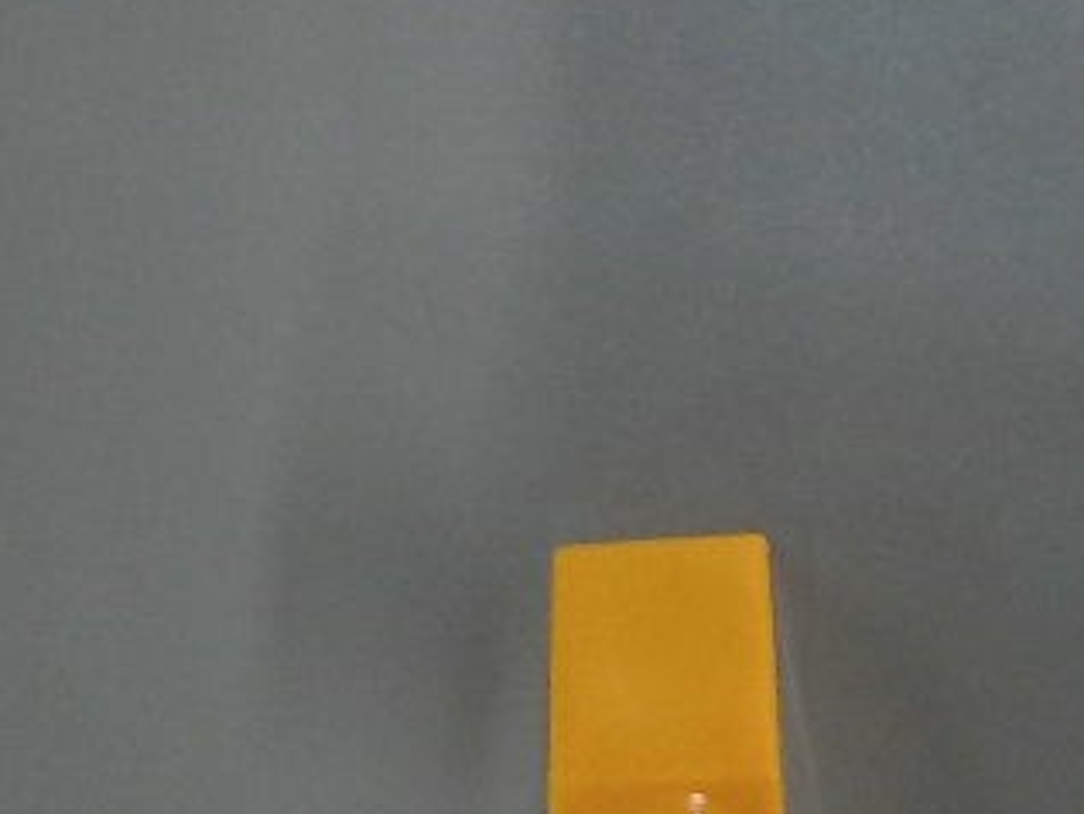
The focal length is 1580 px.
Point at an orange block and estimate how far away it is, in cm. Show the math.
Location: (665, 743)
Edges: (553, 801), (782, 787)
Span in pixels = √((782 − 553)² + (801 − 787)²) = 229 px
True span ≈ 3.0 cm
Depth = focal length × true span / span in pixels = 1580 × 3.0 / 229 = 20.7 cm
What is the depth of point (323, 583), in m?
0.251
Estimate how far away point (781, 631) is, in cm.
24.6
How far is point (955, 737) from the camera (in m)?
0.242
